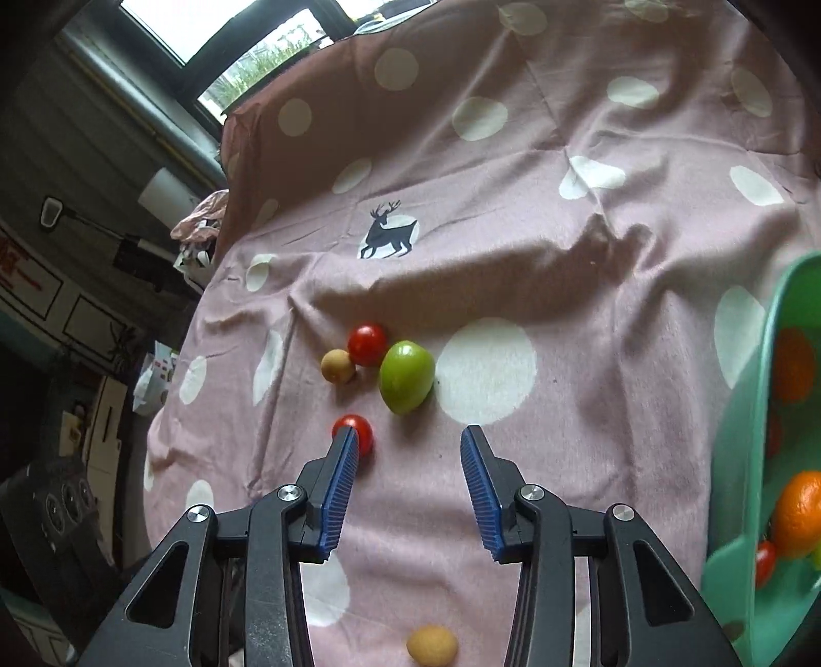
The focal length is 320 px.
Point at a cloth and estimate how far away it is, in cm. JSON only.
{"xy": [585, 191], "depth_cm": 18.2}
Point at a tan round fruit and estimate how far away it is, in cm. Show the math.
Location: (337, 369)
Opposite edges: (329, 352), (344, 382)
Size in pixels = sqrt((344 - 329)**2 + (382 - 352)**2) = 34 px
Physical size ~ 2.6 cm
Distance = focal length * physical size / size in pixels = 320 * 2.6 / 34 = 24.5 cm
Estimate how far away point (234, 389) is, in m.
0.308
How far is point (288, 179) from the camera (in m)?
0.465
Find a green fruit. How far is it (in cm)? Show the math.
Location: (409, 367)
Opposite edges: (389, 409), (421, 346)
Size in pixels = sqrt((421 - 389)**2 + (409 - 346)**2) = 71 px
Physical size ~ 4.4 cm
Distance = focal length * physical size / size in pixels = 320 * 4.4 / 71 = 19.8 cm
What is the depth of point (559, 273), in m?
0.174
